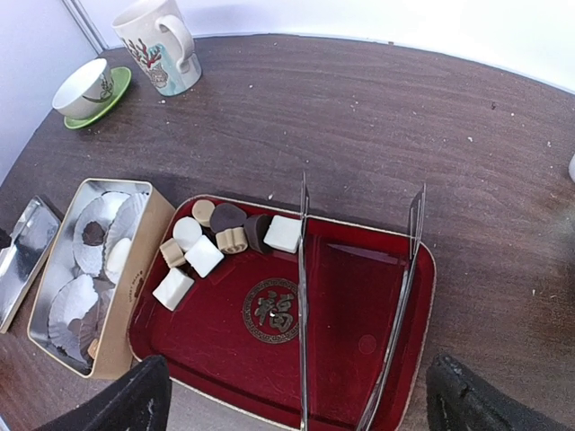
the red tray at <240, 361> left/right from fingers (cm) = left 4.4
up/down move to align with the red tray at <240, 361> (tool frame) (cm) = down 11.4
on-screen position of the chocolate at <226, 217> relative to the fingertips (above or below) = above
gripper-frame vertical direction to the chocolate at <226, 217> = down
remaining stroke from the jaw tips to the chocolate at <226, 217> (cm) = 18.1
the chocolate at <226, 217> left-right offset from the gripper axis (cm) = left 6.0
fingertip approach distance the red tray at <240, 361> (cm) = 9.6
